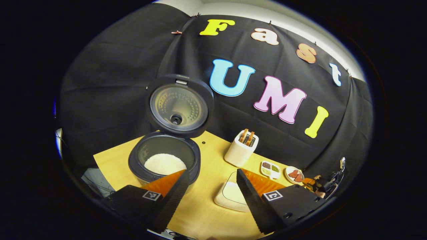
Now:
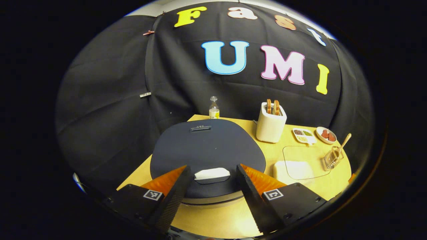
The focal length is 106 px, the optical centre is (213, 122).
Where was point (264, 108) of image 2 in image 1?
[239, 136]
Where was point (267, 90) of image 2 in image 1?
[254, 120]
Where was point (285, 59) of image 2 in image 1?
[283, 94]
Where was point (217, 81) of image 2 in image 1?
[214, 98]
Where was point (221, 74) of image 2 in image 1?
[218, 93]
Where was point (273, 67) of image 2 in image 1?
[268, 100]
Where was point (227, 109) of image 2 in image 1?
[214, 126]
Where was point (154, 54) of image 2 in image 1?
[173, 55]
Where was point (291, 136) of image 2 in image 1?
[258, 166]
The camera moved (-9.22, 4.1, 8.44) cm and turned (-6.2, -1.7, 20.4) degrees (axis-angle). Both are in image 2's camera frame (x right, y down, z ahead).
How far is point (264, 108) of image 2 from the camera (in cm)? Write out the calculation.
Same point in image 1: (239, 136)
Lens distortion: too large to triangulate
Depth ≈ 50.5 cm
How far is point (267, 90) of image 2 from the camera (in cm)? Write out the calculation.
Same point in image 1: (254, 120)
Lens distortion: too large to triangulate
Depth ≈ 64.9 cm
